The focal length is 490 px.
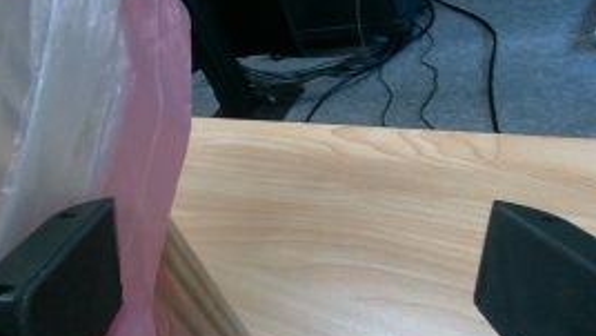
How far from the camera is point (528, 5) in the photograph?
1.51m

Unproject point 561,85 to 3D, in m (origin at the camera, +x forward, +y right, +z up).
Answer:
(1.224, 0.618, 0.191)

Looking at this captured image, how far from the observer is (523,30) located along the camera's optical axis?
1.44 m

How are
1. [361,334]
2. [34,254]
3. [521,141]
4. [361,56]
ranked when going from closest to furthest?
[34,254] < [361,334] < [521,141] < [361,56]

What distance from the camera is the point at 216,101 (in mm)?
1593

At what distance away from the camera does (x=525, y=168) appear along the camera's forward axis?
305mm

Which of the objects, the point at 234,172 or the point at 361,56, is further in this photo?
the point at 361,56

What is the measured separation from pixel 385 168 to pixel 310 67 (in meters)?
1.29

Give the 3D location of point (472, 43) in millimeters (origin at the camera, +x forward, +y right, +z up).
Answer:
(1481, 498, 356)

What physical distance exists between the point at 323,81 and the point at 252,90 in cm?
23.4

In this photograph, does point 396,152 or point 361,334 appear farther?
point 396,152

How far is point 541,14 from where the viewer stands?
1461 millimetres

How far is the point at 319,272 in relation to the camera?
0.983 feet

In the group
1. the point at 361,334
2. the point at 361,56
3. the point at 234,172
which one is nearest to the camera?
the point at 361,334

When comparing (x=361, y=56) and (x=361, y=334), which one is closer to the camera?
(x=361, y=334)

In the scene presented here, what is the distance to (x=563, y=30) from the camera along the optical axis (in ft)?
4.52

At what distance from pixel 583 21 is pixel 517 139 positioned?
4.142 feet

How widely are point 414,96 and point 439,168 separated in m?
1.11

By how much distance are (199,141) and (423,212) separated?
24.2 cm

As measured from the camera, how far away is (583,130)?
1.10 meters

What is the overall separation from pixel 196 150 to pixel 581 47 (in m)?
1.19

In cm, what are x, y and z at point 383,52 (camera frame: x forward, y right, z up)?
(158.0, 26.2, 35.9)

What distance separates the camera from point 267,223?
1.141 feet
